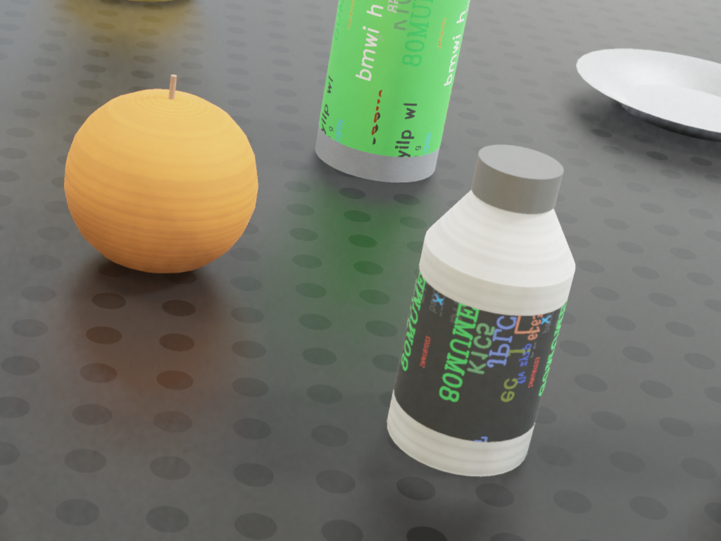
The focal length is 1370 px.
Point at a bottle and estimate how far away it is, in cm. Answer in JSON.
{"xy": [484, 319], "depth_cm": 47.2}
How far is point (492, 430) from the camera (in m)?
0.492
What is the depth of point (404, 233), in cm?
68.3
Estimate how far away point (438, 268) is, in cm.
47.6
